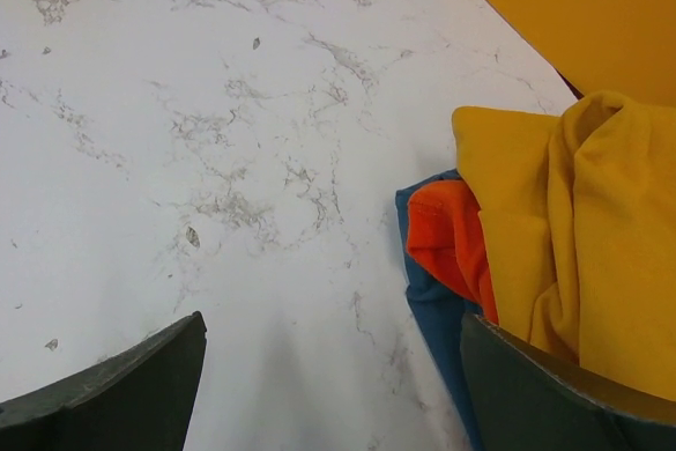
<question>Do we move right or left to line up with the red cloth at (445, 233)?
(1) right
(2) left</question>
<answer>(1) right</answer>
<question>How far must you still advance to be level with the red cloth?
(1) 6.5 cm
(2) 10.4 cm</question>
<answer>(1) 6.5 cm</answer>
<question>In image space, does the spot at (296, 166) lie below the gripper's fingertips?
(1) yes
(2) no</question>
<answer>(2) no</answer>
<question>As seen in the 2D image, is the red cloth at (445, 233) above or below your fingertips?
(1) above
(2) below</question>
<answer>(1) above</answer>
